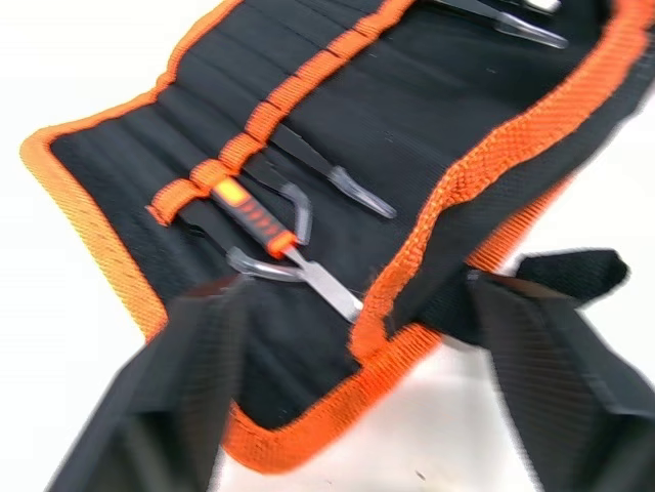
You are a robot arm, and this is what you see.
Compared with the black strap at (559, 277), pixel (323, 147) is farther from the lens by 41 mm.
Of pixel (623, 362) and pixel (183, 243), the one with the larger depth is pixel (183, 243).
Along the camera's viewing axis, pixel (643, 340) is 105 mm out.
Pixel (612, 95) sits 119 mm from the camera.
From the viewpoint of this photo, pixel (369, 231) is 129 mm away.
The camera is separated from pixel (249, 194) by 138 mm.
